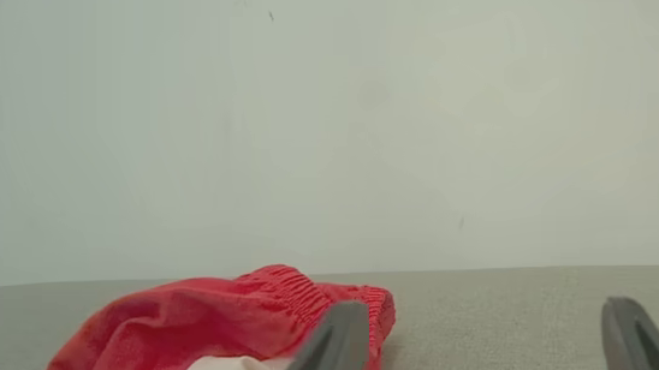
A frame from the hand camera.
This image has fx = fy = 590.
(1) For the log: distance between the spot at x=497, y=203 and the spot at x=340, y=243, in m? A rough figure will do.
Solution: approximately 0.20 metres
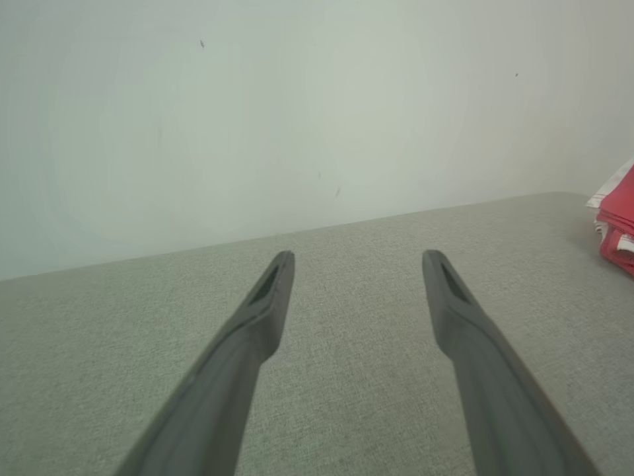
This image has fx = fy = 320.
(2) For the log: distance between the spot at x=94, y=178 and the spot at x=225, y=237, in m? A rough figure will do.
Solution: approximately 0.21 metres
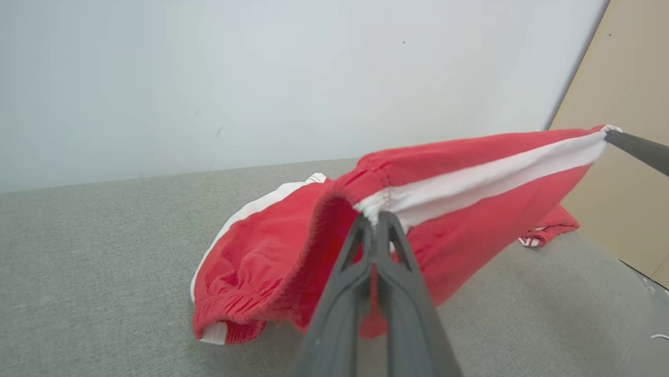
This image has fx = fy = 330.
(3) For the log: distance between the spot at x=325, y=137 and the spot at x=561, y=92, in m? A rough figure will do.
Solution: approximately 1.09 metres
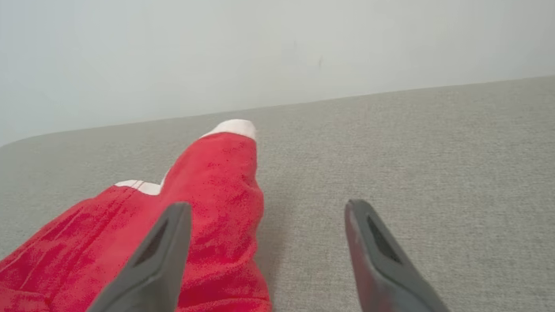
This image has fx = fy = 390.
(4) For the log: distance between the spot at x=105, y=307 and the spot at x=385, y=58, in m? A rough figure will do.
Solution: approximately 0.57 metres
